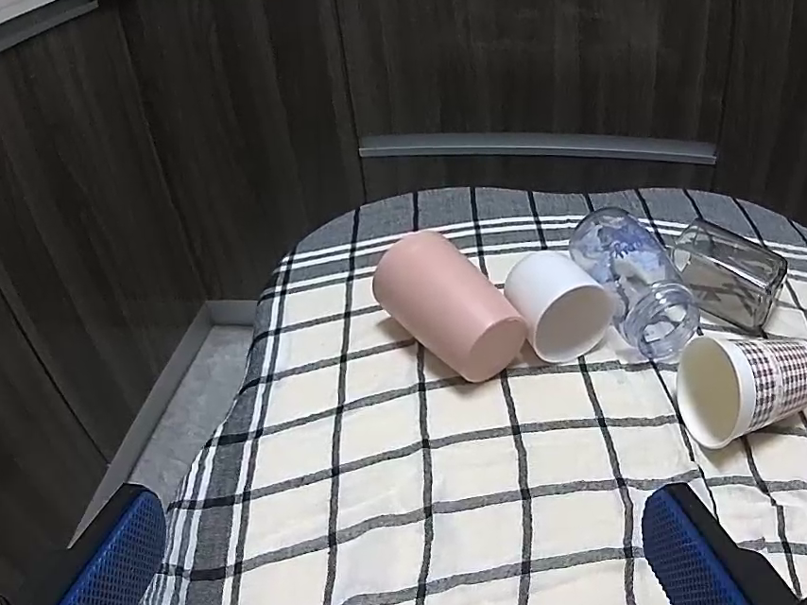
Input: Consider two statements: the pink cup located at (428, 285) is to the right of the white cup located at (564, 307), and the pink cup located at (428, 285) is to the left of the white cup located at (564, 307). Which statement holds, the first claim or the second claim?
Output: The second claim
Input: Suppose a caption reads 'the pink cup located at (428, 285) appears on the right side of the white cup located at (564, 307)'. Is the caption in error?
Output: Yes
